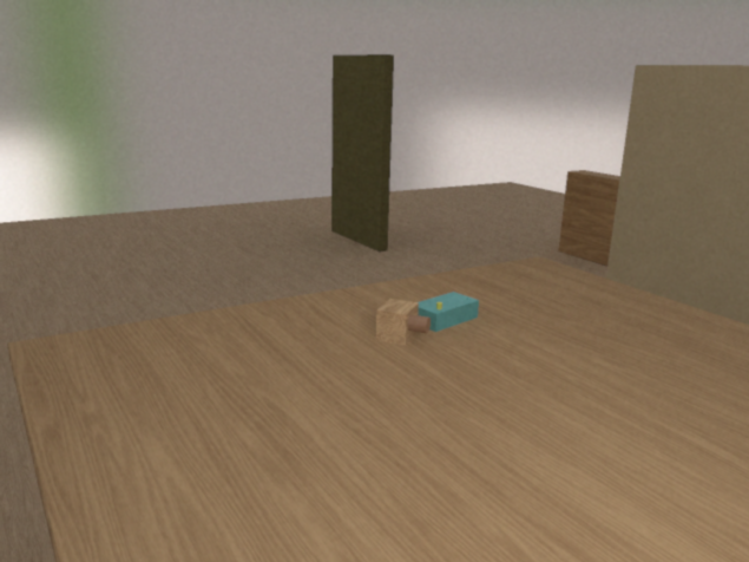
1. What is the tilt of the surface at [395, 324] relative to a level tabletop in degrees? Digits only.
90
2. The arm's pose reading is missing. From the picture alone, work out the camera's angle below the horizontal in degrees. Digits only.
17
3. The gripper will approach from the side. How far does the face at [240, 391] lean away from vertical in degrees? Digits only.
90
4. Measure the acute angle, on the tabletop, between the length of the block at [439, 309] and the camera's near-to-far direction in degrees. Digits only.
47
